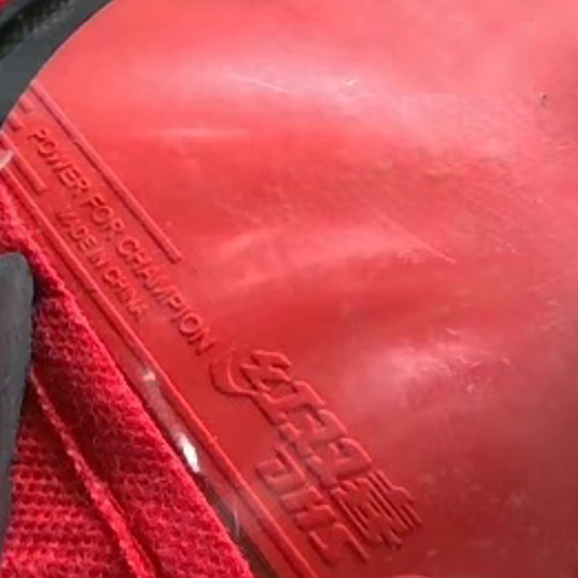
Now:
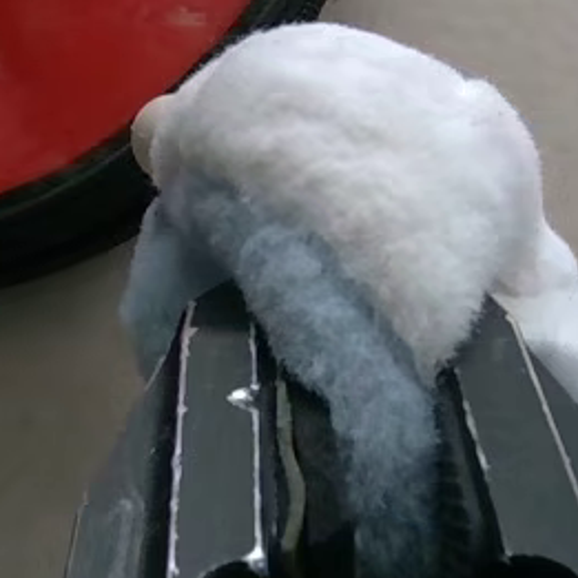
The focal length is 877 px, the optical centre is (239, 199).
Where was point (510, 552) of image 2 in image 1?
on the gripper
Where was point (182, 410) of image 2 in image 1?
on the gripper
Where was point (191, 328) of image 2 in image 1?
on the gripper
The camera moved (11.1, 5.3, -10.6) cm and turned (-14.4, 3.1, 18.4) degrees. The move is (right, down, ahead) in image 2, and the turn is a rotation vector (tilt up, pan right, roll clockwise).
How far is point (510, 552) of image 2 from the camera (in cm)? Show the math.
In image 1: it moves with the camera, so can't triangulate
Depth ≈ 5.6 cm
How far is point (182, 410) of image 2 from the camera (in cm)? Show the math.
In image 1: it moves with the camera, so can't triangulate
Depth ≈ 6.3 cm
